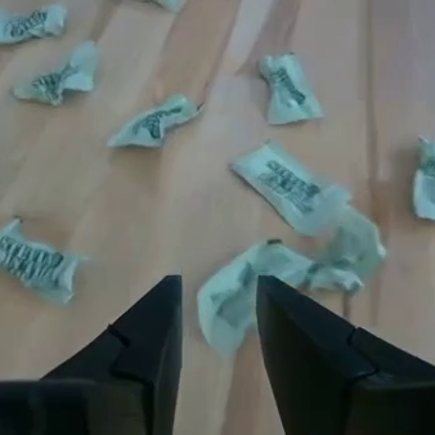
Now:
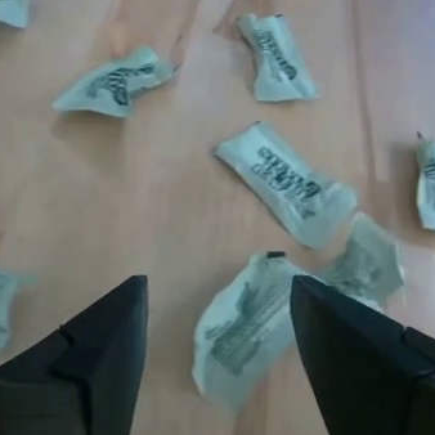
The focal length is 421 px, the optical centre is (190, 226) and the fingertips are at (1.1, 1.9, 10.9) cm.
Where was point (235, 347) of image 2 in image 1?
[235, 308]
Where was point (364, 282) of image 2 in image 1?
[351, 261]
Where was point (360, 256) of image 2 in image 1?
[348, 242]
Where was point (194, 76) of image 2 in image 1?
[218, 110]
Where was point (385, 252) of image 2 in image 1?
[366, 235]
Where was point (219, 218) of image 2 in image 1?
[231, 215]
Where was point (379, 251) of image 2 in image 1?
[364, 237]
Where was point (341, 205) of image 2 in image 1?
[335, 202]
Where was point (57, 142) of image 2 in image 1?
[111, 168]
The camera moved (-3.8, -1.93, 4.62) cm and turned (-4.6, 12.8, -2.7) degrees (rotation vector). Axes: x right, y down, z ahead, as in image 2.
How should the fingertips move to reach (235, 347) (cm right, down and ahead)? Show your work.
In image 1: (235, 308)
Lens distortion: small
Without the rotation = (235, 308) rotated by (4.6, -12.8, 2.7) degrees = (137, 273)
Disparity in x = 137 - 235 = -98 px
Pixels from centre = 137 - 190 = -53 px
Depth = (focal length · move right - pixels from centre · move ahead) / disparity = (421 · (-3.8) - (-53) · 4.62) / (-98) = (-1599.8 - (-244.86)) / (-98) = -1354.94 / (-98) = 13.8 cm
Right of the camera = (x - centre x) · depth / focal length = (235 - 190) · 13.8 / 421 = 1.5 cm
Down from the camera = (y - centre y) · depth / focal length = (347 - 226) · 13.8 / 421 = 4.0 cm
From the fingertips = (right, down, depth) - fingertips = (1.5, 4.0, 13.8) - (1.1, 1.9, 10.9) = (0.4, 2.1, 2.9) cm
Between the fingers? no
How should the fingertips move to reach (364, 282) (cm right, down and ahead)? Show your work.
In image 1: (351, 261)
Lens distortion: small
Without the rotation = (351, 261) rotated by (4.6, -12.8, 2.7) degrees = (249, 231)
Disparity in x = 249 - 364 = -115 px
Pixels from centre = 249 - 190 = 59 px
Depth = (focal length · move right - pixels from centre · move ahead) / disparity = (421 · (-3.8) - 59 · 4.62) / (-115) = (-1599.8 - 272.58) / (-115) = -1872.38 / (-115) = 16.3 cm
Right of the camera = (x - centre x) · depth / focal length = (364 - 190) · 16.3 / 421 = 6.7 cm
Down from the camera = (y - centre y) · depth / focal length = (282 - 226) · 16.3 / 421 = 2.2 cm
From the fingertips = (right, down, depth) - fingertips = (6.7, 2.2, 16.3) - (1.1, 1.9, 10.9) = (5.6, 0.3, 5.4) cm
Between the fingers? no
